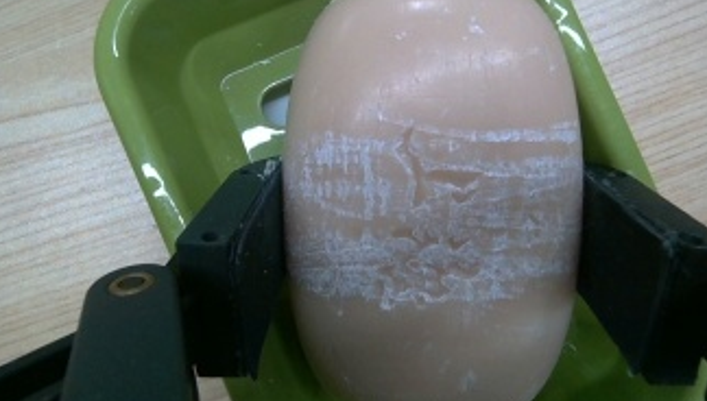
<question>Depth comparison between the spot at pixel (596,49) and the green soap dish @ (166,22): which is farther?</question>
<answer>The spot at pixel (596,49).</answer>
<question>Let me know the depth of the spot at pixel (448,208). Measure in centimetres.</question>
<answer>7.1 cm.</answer>
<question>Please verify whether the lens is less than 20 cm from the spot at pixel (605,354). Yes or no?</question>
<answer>Yes.</answer>
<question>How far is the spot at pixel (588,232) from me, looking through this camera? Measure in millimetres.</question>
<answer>80 mm.</answer>
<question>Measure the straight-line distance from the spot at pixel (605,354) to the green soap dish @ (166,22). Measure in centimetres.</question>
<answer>11.2 cm.</answer>
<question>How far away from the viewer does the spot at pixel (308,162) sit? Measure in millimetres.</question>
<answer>76 mm.</answer>
